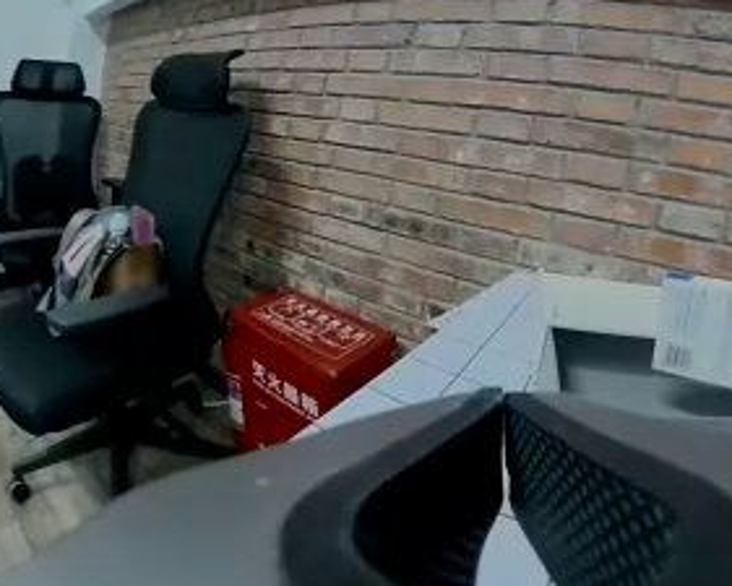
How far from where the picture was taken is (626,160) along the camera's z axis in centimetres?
53.8

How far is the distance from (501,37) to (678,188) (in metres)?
0.442

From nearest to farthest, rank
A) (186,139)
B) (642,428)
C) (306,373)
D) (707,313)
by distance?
1. (642,428)
2. (707,313)
3. (306,373)
4. (186,139)

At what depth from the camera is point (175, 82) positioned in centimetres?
98.9

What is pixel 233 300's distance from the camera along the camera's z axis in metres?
1.360

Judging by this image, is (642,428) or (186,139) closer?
(642,428)

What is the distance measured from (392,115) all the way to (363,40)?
20.8cm

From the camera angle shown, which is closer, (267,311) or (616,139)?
(616,139)

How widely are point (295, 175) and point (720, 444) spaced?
1060 millimetres

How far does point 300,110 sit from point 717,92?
946mm

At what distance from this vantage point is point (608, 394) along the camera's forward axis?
1.126 feet

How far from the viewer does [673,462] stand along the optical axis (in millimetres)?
62

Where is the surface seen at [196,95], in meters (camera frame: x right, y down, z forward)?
(-0.465, -0.482, 0.952)

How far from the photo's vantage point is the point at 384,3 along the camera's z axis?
2.451 feet

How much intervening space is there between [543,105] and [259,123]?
0.807m

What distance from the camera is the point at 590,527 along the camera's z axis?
0.236 ft

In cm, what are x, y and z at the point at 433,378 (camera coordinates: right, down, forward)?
(6.4, 8.7, 39.5)

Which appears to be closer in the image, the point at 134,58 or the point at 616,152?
the point at 616,152

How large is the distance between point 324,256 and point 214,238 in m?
0.507

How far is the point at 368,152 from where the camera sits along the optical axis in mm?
867

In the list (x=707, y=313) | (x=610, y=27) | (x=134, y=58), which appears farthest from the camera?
(x=134, y=58)

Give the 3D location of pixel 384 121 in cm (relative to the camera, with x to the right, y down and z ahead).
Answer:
(2.7, -37.6, 82.2)

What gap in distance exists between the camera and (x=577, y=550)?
75 millimetres
